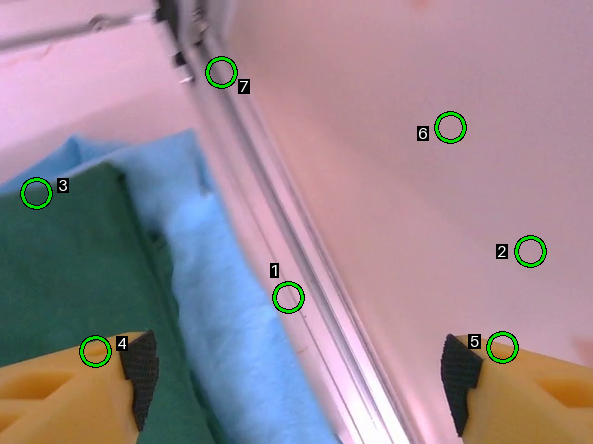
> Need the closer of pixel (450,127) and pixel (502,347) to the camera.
pixel (502,347)
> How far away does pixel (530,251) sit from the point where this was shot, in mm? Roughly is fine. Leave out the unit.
122
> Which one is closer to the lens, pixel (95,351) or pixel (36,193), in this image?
pixel (95,351)
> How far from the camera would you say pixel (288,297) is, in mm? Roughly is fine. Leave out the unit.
201
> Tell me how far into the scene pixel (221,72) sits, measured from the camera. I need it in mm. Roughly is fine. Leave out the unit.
222
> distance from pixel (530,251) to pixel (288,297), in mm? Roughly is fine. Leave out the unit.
119
